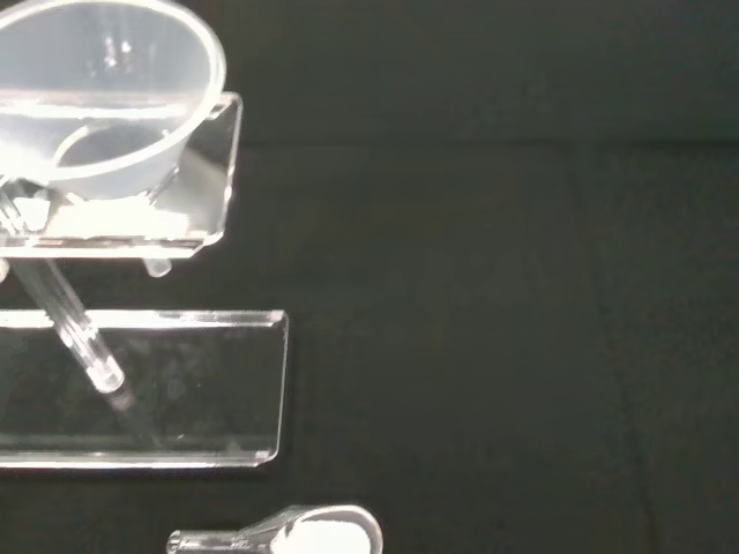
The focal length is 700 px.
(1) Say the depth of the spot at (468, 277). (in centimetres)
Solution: 46.4 centimetres or so.
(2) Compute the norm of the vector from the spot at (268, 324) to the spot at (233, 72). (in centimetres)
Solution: Roughly 25.1 centimetres in a straight line.
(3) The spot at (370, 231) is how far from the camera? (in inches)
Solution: I'd say 19.1 inches.
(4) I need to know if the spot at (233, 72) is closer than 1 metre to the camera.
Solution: Yes
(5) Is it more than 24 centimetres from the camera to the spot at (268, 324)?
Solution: Yes
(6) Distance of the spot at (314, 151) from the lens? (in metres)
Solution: The spot at (314, 151) sits about 0.531 metres away.
